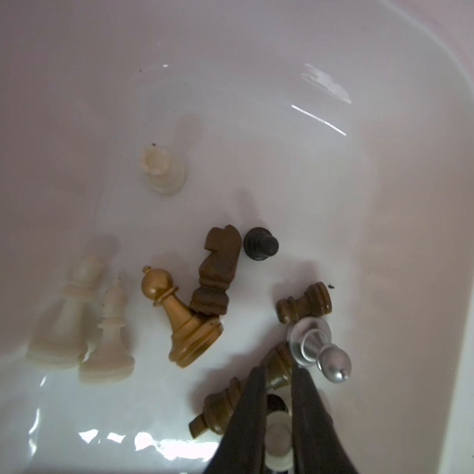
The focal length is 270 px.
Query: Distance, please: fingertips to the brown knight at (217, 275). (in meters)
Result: Right now, the brown knight at (217, 275) is 0.049 meters from the gripper tips.
